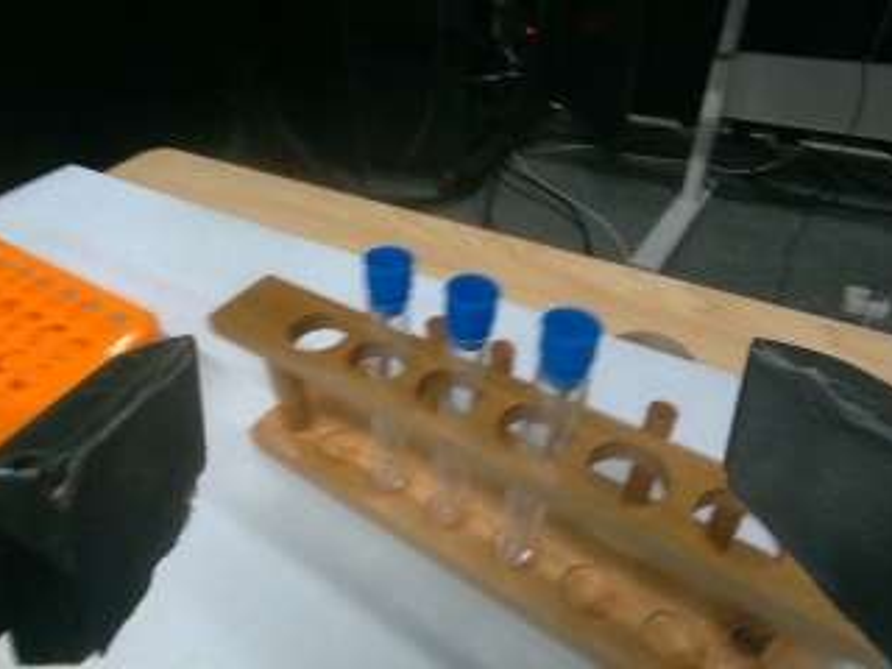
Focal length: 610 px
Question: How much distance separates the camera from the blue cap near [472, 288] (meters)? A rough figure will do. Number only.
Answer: 0.18

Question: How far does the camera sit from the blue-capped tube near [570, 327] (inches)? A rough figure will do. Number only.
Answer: 6

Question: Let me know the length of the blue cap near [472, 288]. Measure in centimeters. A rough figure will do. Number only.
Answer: 2

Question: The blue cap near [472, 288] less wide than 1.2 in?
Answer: Yes.

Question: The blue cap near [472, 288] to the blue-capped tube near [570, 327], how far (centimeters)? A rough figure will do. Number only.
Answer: 3

